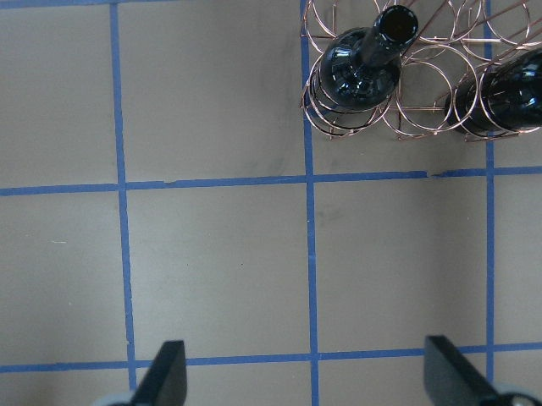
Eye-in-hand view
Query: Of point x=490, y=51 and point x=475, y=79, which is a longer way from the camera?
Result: Of point x=490, y=51 and point x=475, y=79, the more remote from the camera is point x=490, y=51.
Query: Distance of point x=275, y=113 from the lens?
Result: Along the camera's viewing axis, point x=275, y=113 is 50.5 cm out.
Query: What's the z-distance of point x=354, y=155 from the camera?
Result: The z-distance from the camera to point x=354, y=155 is 50.9 cm.
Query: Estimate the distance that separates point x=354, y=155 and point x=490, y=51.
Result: The Euclidean distance from point x=354, y=155 to point x=490, y=51 measures 22.1 cm.
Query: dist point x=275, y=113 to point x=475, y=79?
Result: Measured point to point, point x=275, y=113 and point x=475, y=79 are 23.2 cm apart.
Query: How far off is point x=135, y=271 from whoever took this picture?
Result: Looking through the camera, point x=135, y=271 is about 51.5 cm away.
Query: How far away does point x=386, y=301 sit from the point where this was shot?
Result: The camera is separated from point x=386, y=301 by 52.2 cm.
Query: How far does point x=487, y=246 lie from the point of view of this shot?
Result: From where the picture was taken, point x=487, y=246 is about 51.9 cm away.
